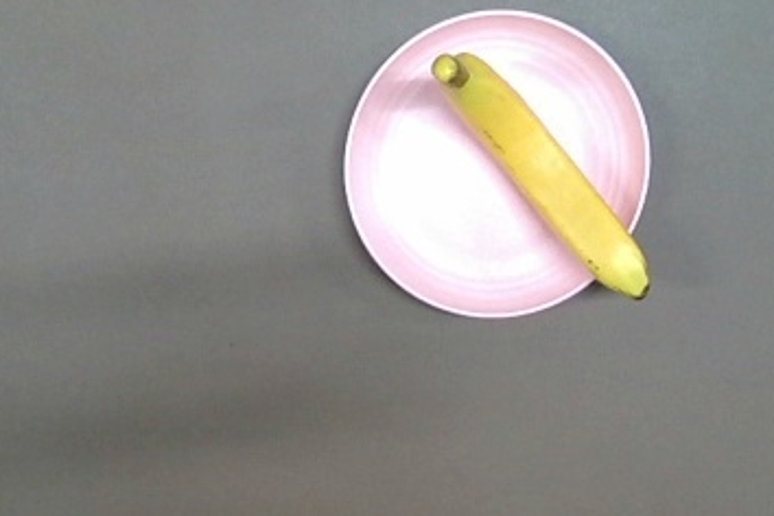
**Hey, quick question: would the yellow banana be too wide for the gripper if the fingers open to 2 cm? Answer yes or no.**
Yes.

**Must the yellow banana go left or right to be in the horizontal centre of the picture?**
left

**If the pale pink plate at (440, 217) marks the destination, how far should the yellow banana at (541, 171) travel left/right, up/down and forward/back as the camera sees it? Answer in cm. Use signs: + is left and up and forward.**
[5.6, -2.1, 5.5]

